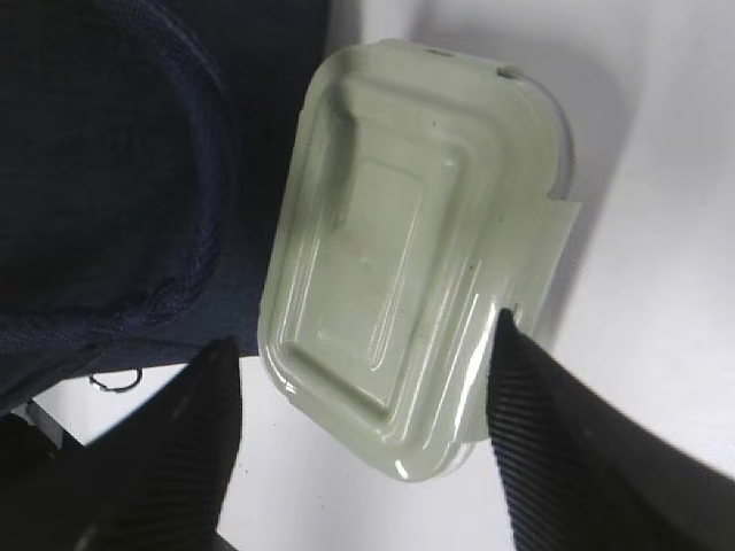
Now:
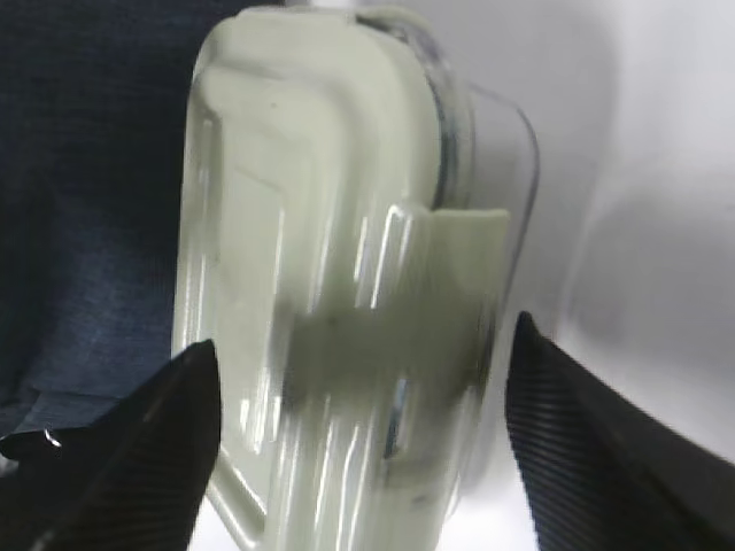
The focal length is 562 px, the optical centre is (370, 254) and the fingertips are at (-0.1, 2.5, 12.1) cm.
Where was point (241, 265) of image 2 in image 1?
[367, 231]
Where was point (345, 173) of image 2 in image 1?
[494, 175]
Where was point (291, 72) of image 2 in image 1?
[445, 102]
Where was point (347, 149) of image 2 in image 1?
[498, 160]
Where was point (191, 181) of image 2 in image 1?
[311, 164]
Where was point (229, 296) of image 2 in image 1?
[351, 253]
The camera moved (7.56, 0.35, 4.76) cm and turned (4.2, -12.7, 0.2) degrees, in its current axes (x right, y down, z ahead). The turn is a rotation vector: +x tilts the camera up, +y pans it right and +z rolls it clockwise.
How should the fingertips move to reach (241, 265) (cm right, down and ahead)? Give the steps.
In image 1: (367, 231)
Lens distortion: small
With the camera's turn undone = (367, 231) rotated by (-4.2, 12.7, -0.2) degrees = (494, 272)
Parallax in x = 494 − 241 = 253 px
Pixels from centre = 494 − 370 = 124 px
Depth = (focal length × move right − pixels from centre × move ahead) / parallax = (562 × 7.56 − 124 × 4.76) / 253 = (4248.72 − 590.24) / 253 = 3658.48 / 253 = 14.5 cm
Right of the camera = (x − centre x) × depth / focal length = (241 − 370) × 14.5 / 562 = -3.3 cm
Down from the camera = (y − centre y) × depth / focal length = (265 − 254) × 14.5 / 562 = 0.3 cm
Offset = (right, down, depth) − fingertips = (-3.3, 0.3, 14.5) − (-0.1, 2.5, 12.1) = (-3.2, -2.2, 2.4) cm
Would closing now pinch that exact spot? no
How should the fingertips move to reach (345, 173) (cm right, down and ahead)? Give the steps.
In image 1: (494, 175)
Lens distortion: small
With the camera's turn undone = (494, 175) rotated by (-4.2, 12.7, -0.2) degrees = (632, 212)
Parallax in x = 632 − 345 = 287 px
Pixels from centre = 632 − 370 = 262 px
Depth = (focal length × move right − pixels from centre × move ahead) / parallax = (562 × 7.56 − 262 × 4.76) / 287 = (4248.72 − 1247.12) / 287 = 3001.6 / 287 = 10.5 cm
Right of the camera = (x − centre x) × depth / focal length = (345 − 370) × 10.5 / 562 = -0.5 cm
Down from the camera = (y − centre y) × depth / focal length = (173 − 254) × 10.5 / 562 = -1.5 cm
Offset = (right, down, depth) − fingertips = (-0.5, -1.5, 10.5) − (-0.1, 2.5, 12.1) = (-0.4, -4.0, -1.6) cm
Would closing now pinch that exact spot? no
